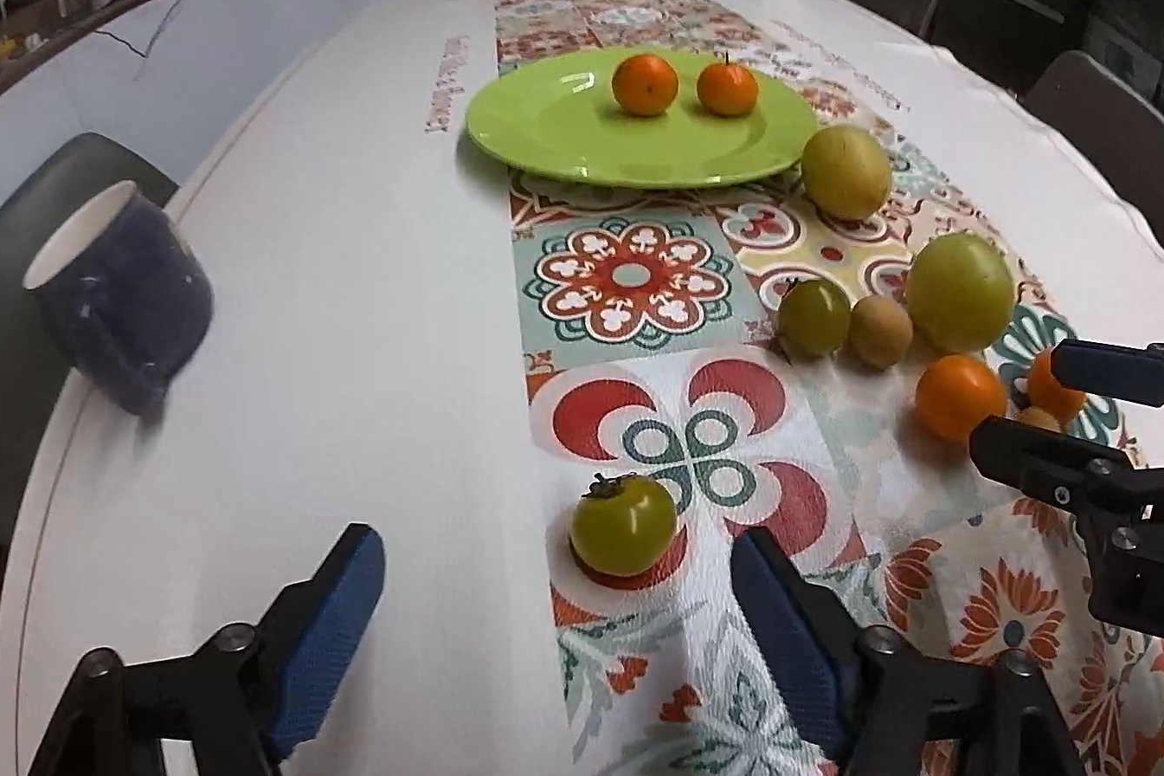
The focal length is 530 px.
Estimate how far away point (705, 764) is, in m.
0.11
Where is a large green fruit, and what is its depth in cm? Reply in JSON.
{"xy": [958, 277], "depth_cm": 15.6}
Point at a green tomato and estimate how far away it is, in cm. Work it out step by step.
Location: (627, 520)
Edge pixels: (595, 570), (650, 479)
Size in the image = √((650 − 595)² + (570 − 479)²) = 106 px
Physical size ≈ 2.9 cm
Distance = focal length × physical size / size in the image = 530 × 2.9 / 106 = 14.5 cm
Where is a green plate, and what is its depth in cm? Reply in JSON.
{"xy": [549, 117], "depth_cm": 31.5}
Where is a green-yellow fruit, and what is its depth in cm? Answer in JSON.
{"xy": [847, 176], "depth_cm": 20.9}
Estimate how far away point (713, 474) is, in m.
0.17
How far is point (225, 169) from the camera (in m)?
0.37
